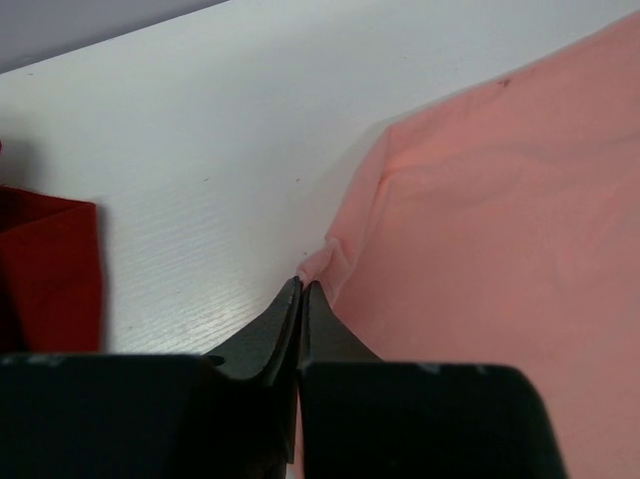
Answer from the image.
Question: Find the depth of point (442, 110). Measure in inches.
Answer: About 9.9 in.

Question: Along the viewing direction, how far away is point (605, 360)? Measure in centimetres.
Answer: About 23.3 cm.

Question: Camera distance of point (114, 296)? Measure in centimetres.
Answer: About 21.6 cm.

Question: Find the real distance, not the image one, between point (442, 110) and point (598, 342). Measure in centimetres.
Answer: About 17.2 cm.

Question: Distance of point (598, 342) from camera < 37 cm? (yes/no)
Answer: Yes.

